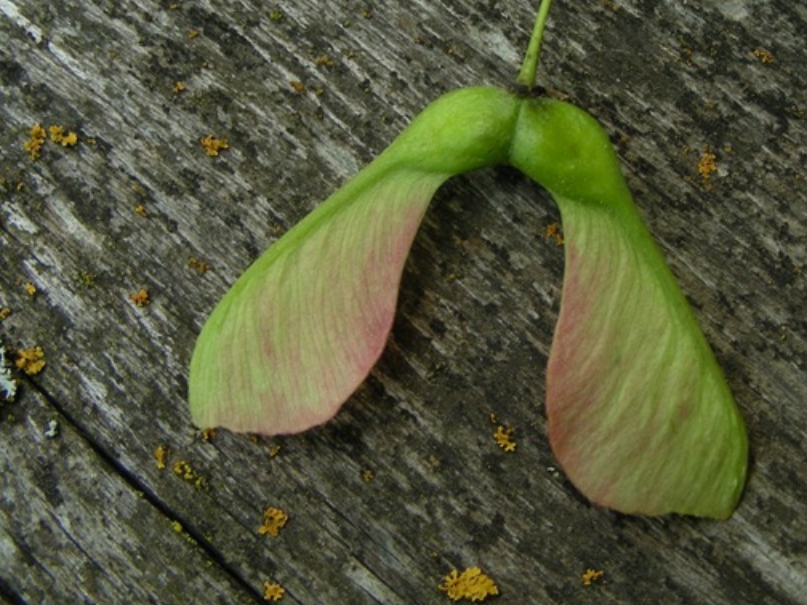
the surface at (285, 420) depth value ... 5 inches
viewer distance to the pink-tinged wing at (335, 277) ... 5 inches
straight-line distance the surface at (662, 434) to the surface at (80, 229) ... 2 inches
